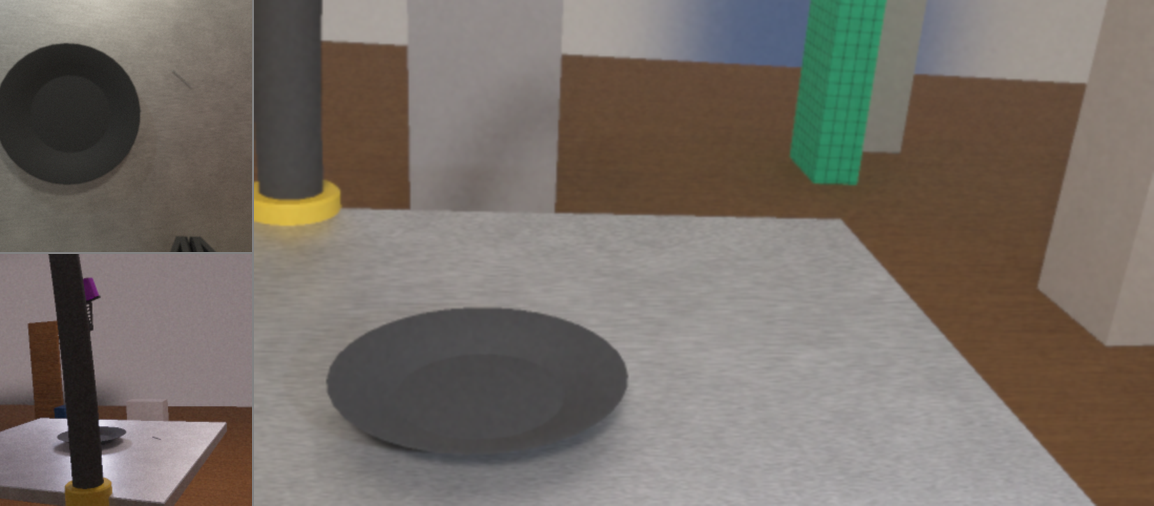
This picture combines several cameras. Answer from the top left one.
- What's the spatial distance between the spot at x=164, y=240 and the plate at x=67, y=114, in centimetres? Round it.
- 27 cm
- For this image, determine the depth of the spot at x=55, y=210. I need it in centimetres. Round it.
- 43 cm
- What's the camera's distance to the plate at x=67, y=114, in centimetres? Round it.
- 41 cm
- Estimate how far from the lens the spot at x=161, y=70 is. I need it in centimetres. Round it.
- 44 cm
- How far from the camera would you say the spot at x=174, y=211 is, in centimetres? Round it.
- 47 cm
- How far away from the viewer does the spot at x=168, y=85 sit, in centimetres? Round it.
- 45 cm
- Q: distance between the spot at x=158, y=146 and the spot at x=55, y=210, in centimetres? Round it.
- 19 cm
